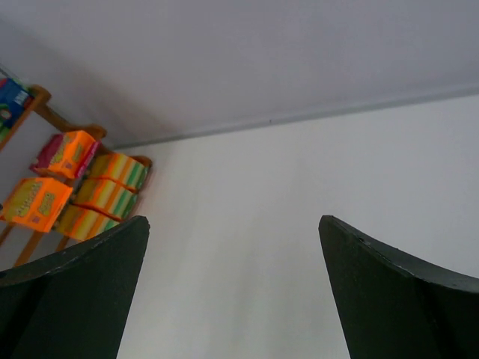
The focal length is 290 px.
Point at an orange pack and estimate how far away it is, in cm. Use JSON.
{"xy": [34, 206], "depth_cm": 57.1}
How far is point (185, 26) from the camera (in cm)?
54.8
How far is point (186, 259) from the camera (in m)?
0.595
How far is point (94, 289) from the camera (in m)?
0.097
